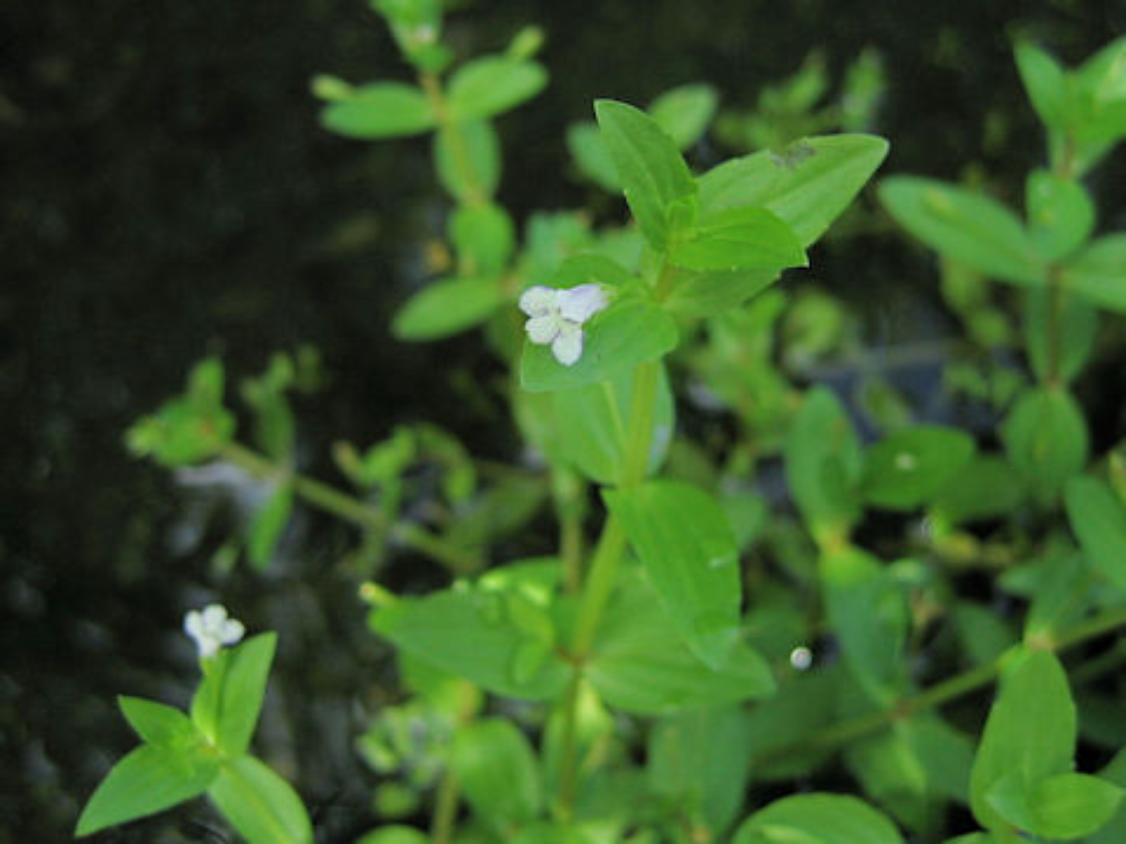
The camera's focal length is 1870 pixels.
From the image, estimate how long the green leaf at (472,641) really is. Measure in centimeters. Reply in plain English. The longest side of the green leaf at (472,641) is approximately 2.3 centimeters.
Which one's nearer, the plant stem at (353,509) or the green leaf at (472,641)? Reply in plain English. Of the plant stem at (353,509) and the green leaf at (472,641), the camera is closer to the green leaf.
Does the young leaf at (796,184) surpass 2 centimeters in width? No
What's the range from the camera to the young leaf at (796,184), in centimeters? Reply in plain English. The depth of the young leaf at (796,184) is 18.1 centimeters.
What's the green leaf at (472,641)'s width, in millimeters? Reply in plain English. To grasp the green leaf at (472,641), the gripper must open about 10 millimeters.
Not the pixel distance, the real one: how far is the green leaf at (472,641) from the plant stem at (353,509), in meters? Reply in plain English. The real-world distance between the green leaf at (472,641) and the plant stem at (353,509) is approximately 0.067 meters.
